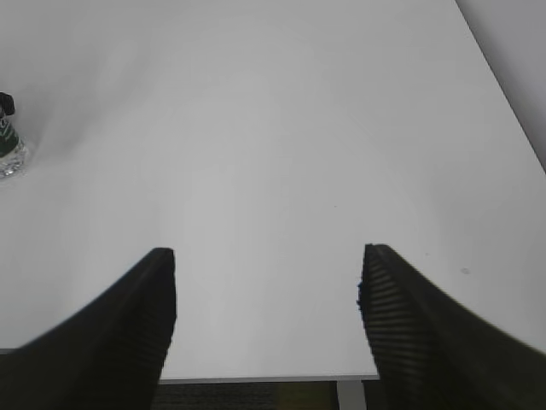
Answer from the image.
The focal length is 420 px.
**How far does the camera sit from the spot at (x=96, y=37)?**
It's 56.6 centimetres away.

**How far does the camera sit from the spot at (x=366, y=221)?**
It's 40.5 centimetres away.

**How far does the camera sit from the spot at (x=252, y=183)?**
It's 43.0 centimetres away.

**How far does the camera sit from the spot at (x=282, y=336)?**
It's 34.0 centimetres away.

